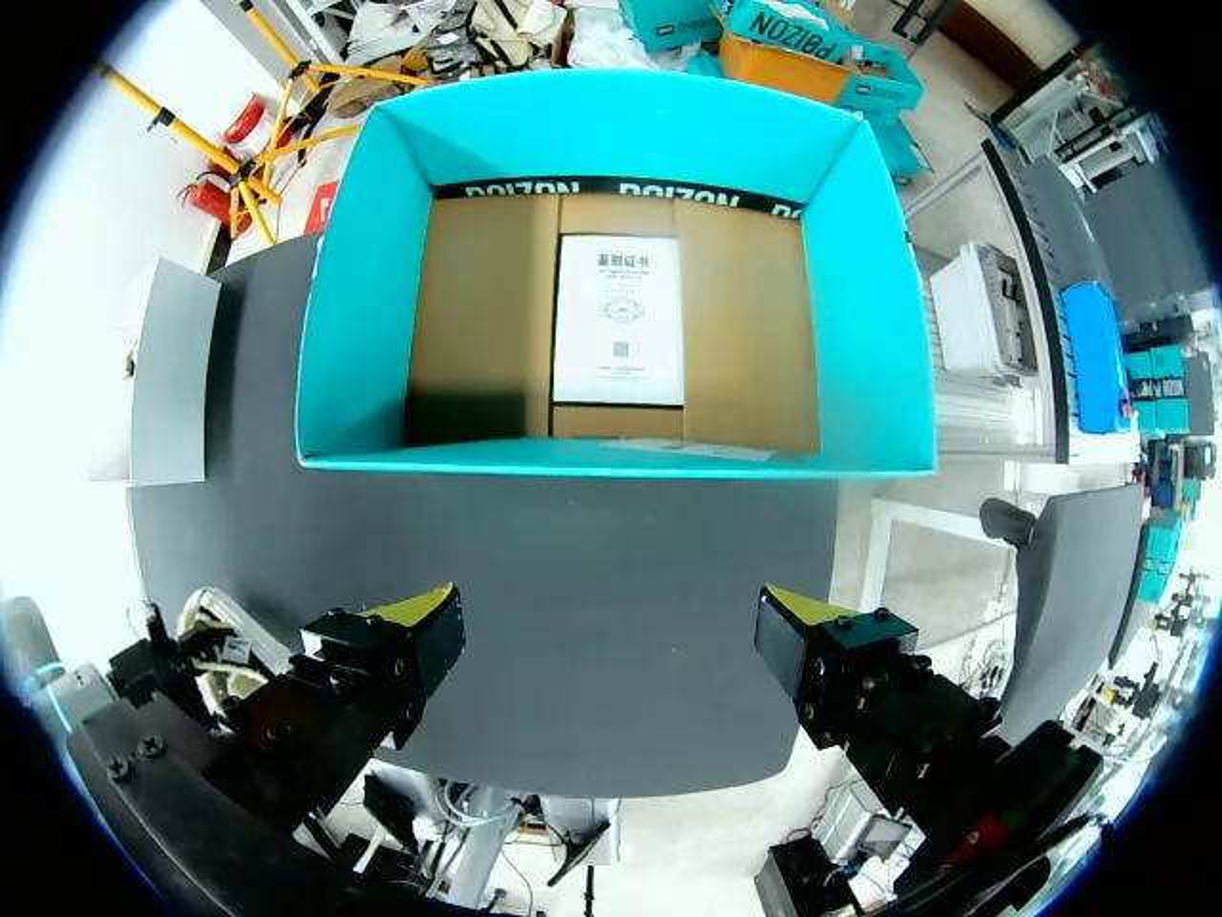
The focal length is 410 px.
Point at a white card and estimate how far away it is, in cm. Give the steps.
Pixel: (617, 295)
Edges: (556, 319), (680, 319)
Span in the image = 680 - 556 = 124 px
True span ~ 11.1 cm
Distance from the camera = focal length * true span / span in the image = 410 * 11.1 / 124 = 36.7 cm
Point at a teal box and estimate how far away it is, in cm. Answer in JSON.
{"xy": [482, 134], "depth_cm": 24.7}
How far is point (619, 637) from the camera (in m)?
0.353
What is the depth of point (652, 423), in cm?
34.7
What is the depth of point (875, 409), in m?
0.259
